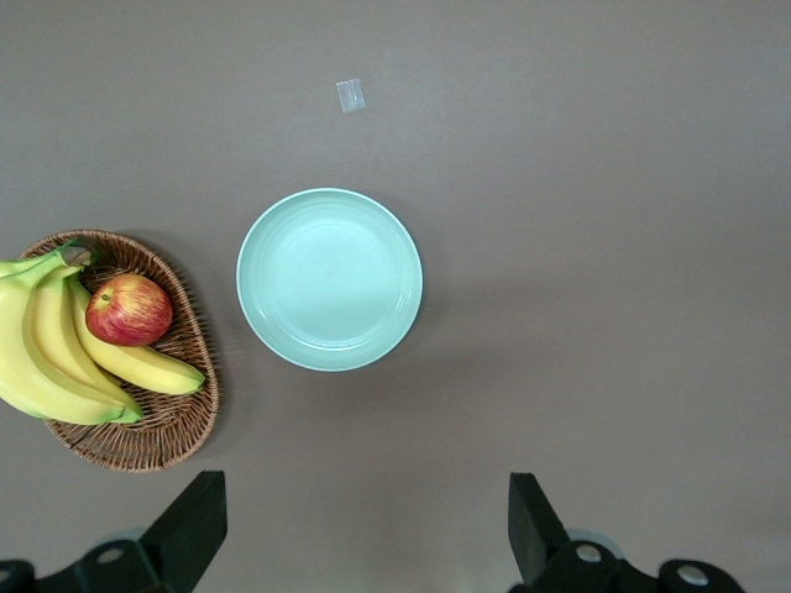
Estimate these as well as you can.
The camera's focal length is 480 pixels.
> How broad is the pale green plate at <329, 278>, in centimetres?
19.9
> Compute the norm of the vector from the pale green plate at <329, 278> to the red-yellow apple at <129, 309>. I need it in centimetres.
20.0
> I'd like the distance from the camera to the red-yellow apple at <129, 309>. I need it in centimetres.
46.2
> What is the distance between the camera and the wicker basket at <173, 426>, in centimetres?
55.1
